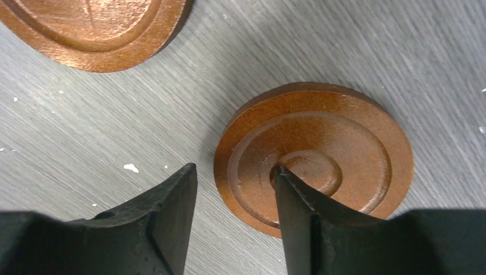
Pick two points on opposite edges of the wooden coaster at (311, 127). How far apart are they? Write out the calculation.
Real size ≈ 10.2 cm
Opposite edges: (214, 173), (406, 138)
Size in pixels = √((406 - 214)² + (173 - 138)²) = 195 px
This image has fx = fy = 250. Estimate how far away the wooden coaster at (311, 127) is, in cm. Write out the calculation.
Depth = focal length · real size / size in pixels = 250 · 10.2 / 195 = 13.1 cm
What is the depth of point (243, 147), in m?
0.136
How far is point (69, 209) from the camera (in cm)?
21.3
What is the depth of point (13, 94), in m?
0.155
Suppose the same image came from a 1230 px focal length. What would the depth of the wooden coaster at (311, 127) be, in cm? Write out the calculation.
Depth = focal length · real size / size in pixels = 1230 · 10.2 / 195 = 64.3 cm
